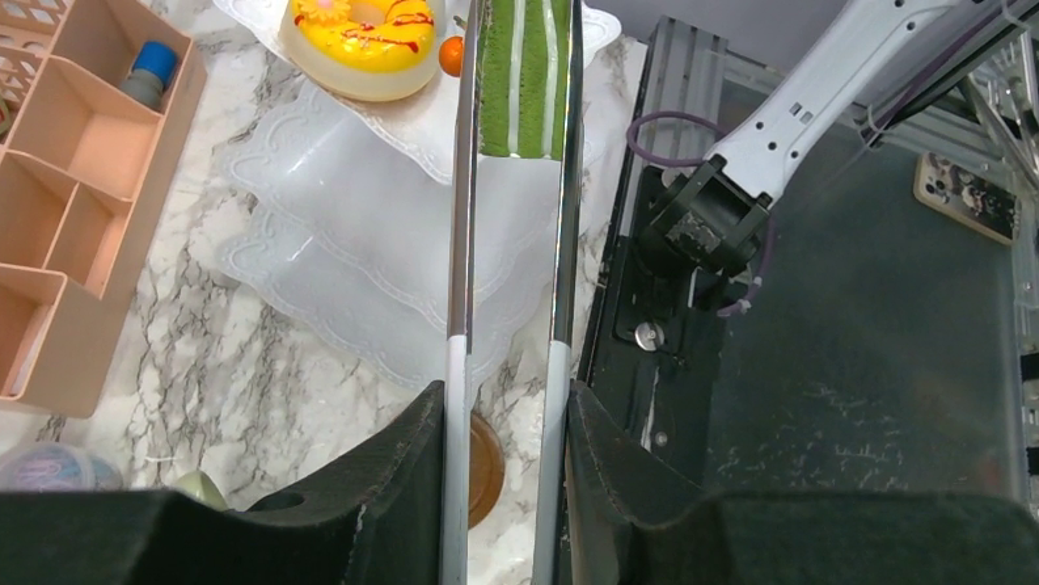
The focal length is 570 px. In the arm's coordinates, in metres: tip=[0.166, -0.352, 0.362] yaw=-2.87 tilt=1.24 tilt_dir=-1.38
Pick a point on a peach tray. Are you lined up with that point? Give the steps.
Peach tray: pixel (74, 177)
Where the gripper would land if lowered vertically: (431, 489)
Gap right in the image ~ -0.270 m
Gap up in the image ~ 0.205 m
Image right, in the arm's axes = (cos(yaw), sin(yaw)) = (cos(-2.87), sin(-2.87)) = (-0.963, -0.268)
Image up, in the arm's axes = (-sin(yaw), cos(yaw)) = (0.268, -0.963)
Move = gap right * image right + gap up * image up = -0.270 * (-0.963, -0.268) + 0.205 * (0.268, -0.963) = (0.315, -0.125) m
Target = tip + move = (0.166, -0.352) + (0.315, -0.125) = (0.481, -0.477) m
Length of the move = sqrt(0.315**2 + (-0.125)**2) = 0.339 m
Lined up (within 0.02 m)? 0.339 >= 0.02, so no
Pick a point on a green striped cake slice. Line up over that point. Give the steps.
Green striped cake slice: pixel (524, 36)
Where the gripper would land if lowered vertically: (431, 489)
Gap right in the image ~ -0.004 m
Gap up in the image ~ 0.079 m
Image right, in the arm's axes = (cos(yaw), sin(yaw)) = (cos(-2.87), sin(-2.87)) = (-0.963, -0.268)
Image up, in the arm's axes = (-sin(yaw), cos(yaw)) = (0.268, -0.963)
Move = gap right * image right + gap up * image up = -0.004 * (-0.963, -0.268) + 0.079 * (0.268, -0.963) = (0.025, -0.075) m
Target = tip + move = (0.166, -0.352) + (0.025, -0.075) = (0.191, -0.427) m
Length of the move = sqrt(0.025**2 + (-0.075)**2) = 0.079 m
Lined up already (within 0.02 m)? 0.079 >= 0.02, so no
